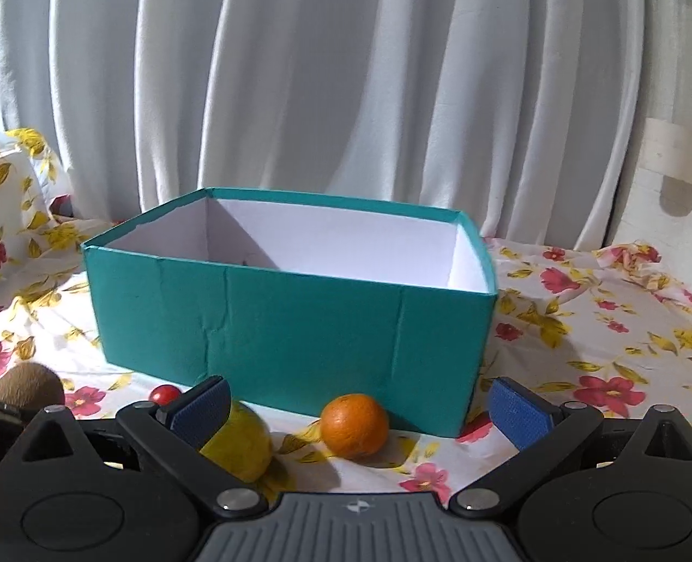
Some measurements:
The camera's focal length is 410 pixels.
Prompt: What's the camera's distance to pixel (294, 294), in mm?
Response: 230

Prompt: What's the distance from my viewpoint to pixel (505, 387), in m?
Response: 0.116

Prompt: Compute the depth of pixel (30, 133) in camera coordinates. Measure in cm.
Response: 46.0

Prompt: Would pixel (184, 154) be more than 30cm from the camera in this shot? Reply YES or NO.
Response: YES

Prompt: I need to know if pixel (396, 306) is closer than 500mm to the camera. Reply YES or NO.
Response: YES

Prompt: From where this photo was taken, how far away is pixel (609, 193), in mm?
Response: 605

